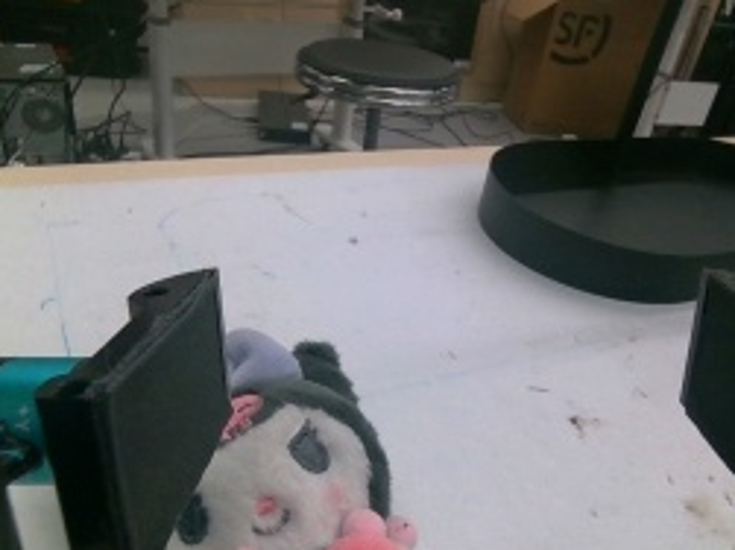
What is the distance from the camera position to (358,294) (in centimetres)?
29.9

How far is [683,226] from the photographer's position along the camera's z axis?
1.399ft

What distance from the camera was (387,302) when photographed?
0.296m

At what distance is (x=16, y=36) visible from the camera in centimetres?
232.1

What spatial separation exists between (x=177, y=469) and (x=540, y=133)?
2728 millimetres

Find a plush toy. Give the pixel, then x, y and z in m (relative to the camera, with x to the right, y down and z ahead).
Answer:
[294, 522], at (-0.015, 0.052, 0.132)

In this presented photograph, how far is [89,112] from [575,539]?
2.257 metres

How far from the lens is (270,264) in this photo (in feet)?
1.022

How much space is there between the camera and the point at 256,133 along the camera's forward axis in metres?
2.201

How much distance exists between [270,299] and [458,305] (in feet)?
0.290

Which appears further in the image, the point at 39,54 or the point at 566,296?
the point at 39,54

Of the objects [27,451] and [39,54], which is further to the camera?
[39,54]

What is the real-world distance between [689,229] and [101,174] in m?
0.379

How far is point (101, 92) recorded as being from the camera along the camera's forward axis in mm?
2326

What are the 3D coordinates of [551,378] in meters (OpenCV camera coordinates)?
(0.078, 0.044, 0.262)

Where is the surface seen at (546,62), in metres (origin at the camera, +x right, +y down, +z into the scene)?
(0.701, -0.828, 2.471)

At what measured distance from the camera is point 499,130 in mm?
2625

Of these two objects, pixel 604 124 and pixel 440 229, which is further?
pixel 604 124
